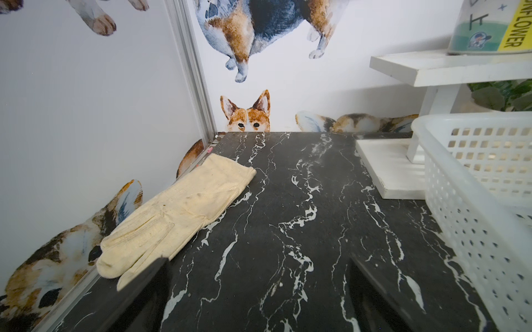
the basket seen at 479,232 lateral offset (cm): right 16
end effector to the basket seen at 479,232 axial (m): 0.04
